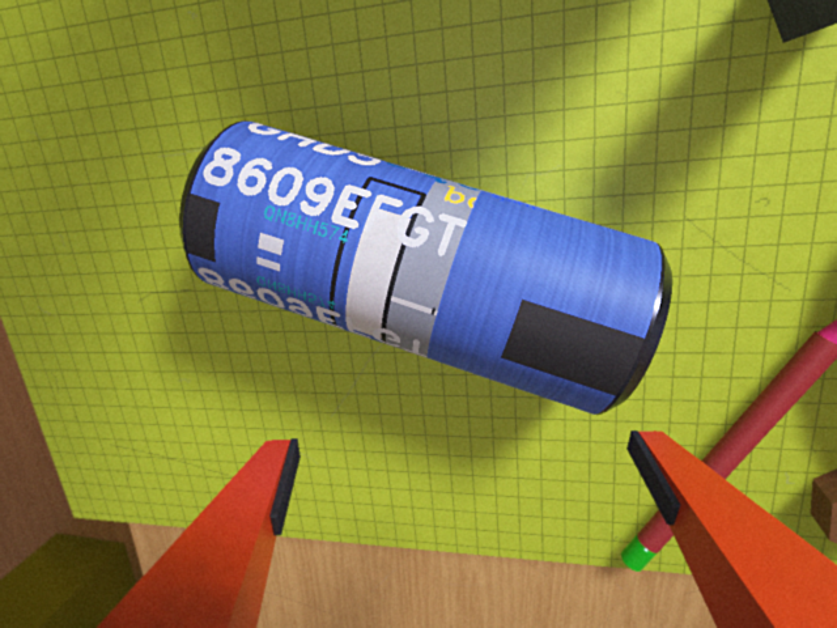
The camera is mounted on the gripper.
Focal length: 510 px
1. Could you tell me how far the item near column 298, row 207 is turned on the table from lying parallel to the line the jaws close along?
About 16°
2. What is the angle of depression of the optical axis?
About 67°
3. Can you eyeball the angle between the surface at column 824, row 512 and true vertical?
About 1°
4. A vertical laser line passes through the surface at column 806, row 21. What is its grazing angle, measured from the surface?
About 0°
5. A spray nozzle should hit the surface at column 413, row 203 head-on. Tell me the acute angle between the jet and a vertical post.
About 51°
